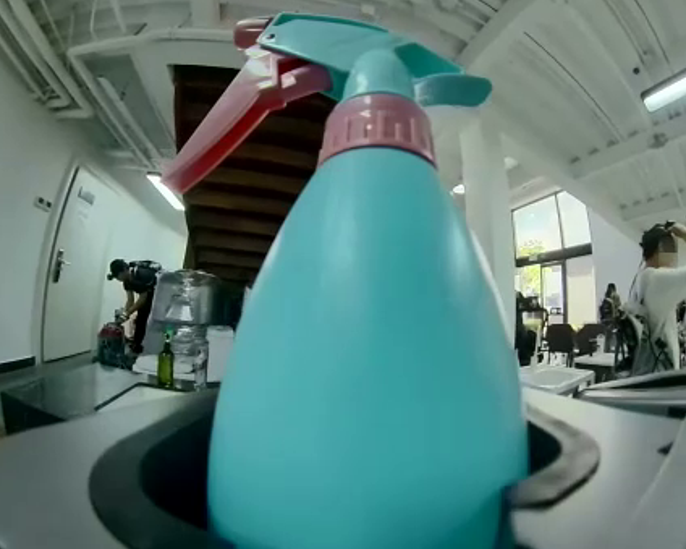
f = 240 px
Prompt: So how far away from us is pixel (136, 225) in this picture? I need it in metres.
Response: 3.089 metres

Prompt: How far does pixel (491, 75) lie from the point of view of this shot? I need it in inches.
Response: 51.1 inches

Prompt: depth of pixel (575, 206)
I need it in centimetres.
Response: 464.1 centimetres

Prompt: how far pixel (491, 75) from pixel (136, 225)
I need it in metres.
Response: 4.618 metres

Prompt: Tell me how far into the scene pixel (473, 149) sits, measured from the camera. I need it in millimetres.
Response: 1524 millimetres

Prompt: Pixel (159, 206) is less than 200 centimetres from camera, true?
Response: no

